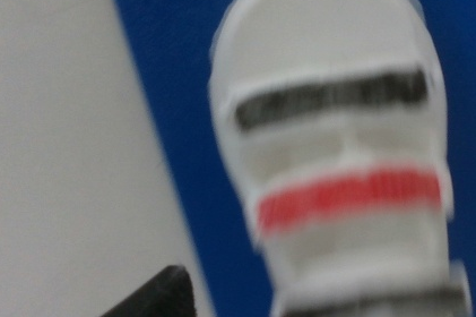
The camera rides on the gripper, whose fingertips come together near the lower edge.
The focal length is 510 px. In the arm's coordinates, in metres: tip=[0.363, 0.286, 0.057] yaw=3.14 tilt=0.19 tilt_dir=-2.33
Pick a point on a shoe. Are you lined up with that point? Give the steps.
Shoe: at (336, 191)
Going straight down, the gripper lands at: (342, 309)
Gap right in the image ≈ -0.001 m
Gap up in the image ≈ 0.028 m
Image right, in the arm's axes = (cos(yaw), sin(yaw)) = (cos(3.14), sin(3.14)) = (-1.000, 0.002)
Image up, in the arm's axes = (-sin(yaw), cos(yaw)) = (-0.002, -1.000)
Move = gap right × image right + gap up × image up = -0.001 × (-1.000, 0.002) + 0.028 × (-0.002, -1.000) = (0.001, -0.028) m
Goal = tip + move = (0.363, 0.286) + (0.001, -0.028) = (0.364, 0.258) m
Length of the move = √(0.001² + (-0.028)²) = 0.028 m
Lined up (within 0.02 m)? 0.028 ≥ 0.02, so no
